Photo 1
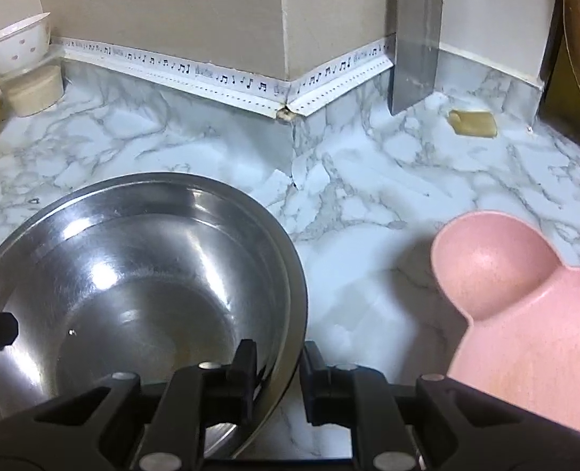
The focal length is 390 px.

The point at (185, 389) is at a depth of 8.2 centimeters.
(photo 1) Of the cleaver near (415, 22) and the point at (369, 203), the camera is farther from the cleaver near (415, 22).
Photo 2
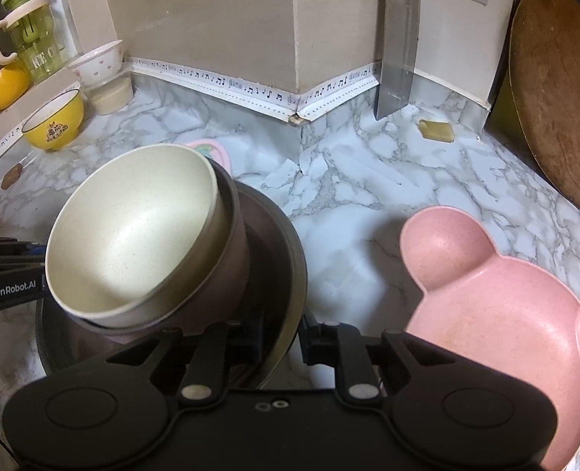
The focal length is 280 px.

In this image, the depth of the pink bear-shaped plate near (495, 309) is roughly 16.0 centimeters.
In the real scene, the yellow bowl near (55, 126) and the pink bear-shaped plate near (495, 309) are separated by 60.3 centimeters, point to point.
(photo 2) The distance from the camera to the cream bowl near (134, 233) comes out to 16.3 centimeters.
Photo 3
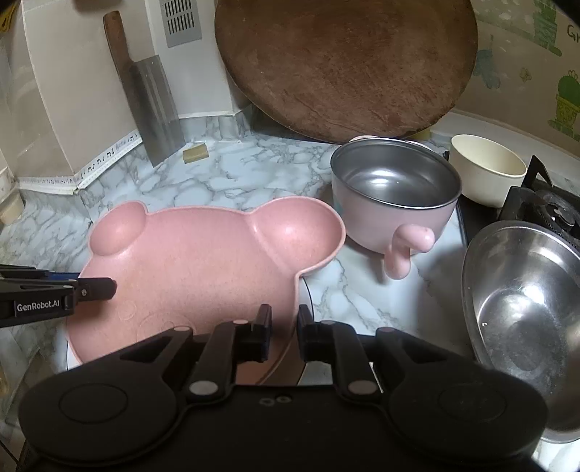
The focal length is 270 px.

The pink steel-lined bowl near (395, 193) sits 26.9 centimeters from the camera.
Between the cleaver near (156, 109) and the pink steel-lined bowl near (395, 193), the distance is 42.3 centimeters.
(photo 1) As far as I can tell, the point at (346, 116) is 34.0 centimeters from the camera.
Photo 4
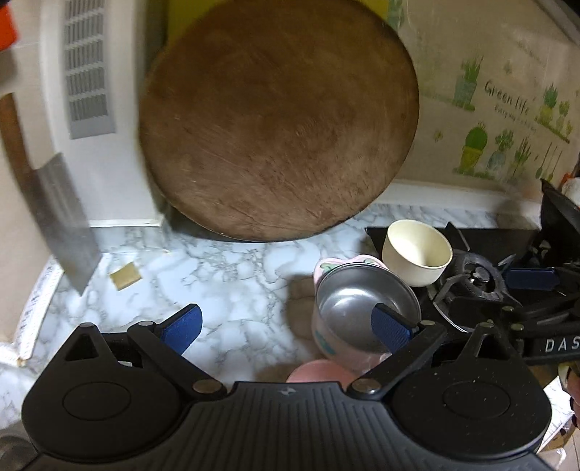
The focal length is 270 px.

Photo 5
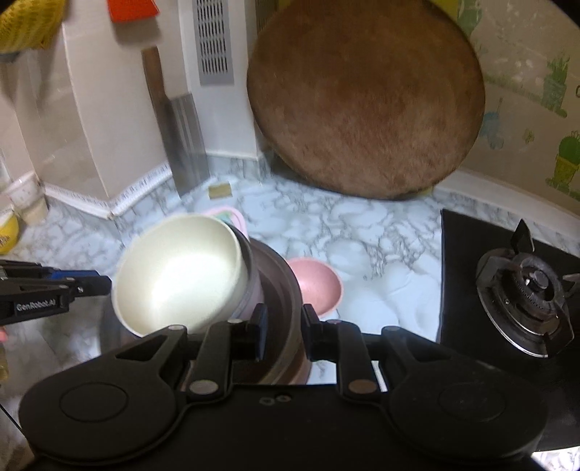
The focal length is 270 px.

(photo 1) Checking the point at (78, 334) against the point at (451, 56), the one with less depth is the point at (78, 334).
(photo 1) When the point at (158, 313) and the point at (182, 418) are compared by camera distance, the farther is the point at (158, 313).
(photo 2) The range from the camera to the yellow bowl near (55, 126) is 31.8 centimeters.
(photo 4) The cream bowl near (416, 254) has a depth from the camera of 44.1 centimeters.
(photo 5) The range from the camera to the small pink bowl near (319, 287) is 28.0 centimeters.
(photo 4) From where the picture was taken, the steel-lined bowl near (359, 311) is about 32.9 centimeters away.
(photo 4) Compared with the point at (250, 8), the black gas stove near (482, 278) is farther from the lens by 15.8 centimeters.
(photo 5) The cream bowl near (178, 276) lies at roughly 23.0 centimeters from the camera.
